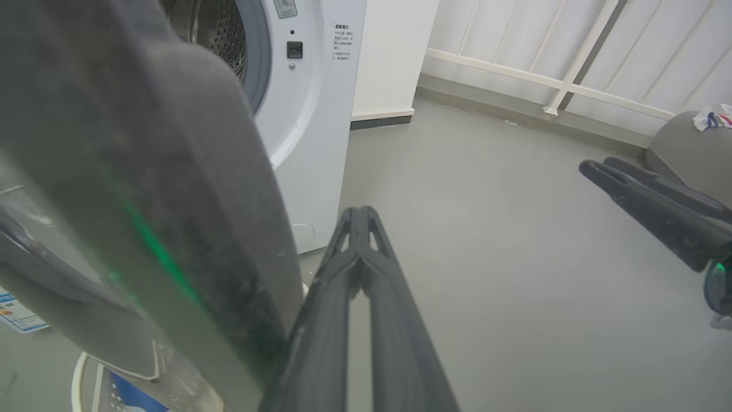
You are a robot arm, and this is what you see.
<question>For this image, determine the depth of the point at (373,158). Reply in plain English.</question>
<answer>The point at (373,158) has a depth from the camera of 1.11m.</answer>
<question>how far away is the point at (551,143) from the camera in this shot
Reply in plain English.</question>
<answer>Seen from the camera, the point at (551,143) lies at a depth of 1.51m.</answer>
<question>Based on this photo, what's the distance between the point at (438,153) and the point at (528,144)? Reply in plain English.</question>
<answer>The point at (438,153) and the point at (528,144) are 0.58m apart.</answer>
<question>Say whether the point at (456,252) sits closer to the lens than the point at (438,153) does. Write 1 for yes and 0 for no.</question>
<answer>1</answer>
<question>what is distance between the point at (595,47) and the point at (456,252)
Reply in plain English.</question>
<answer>The 3D distance between the point at (595,47) and the point at (456,252) comes to 1.73m.</answer>
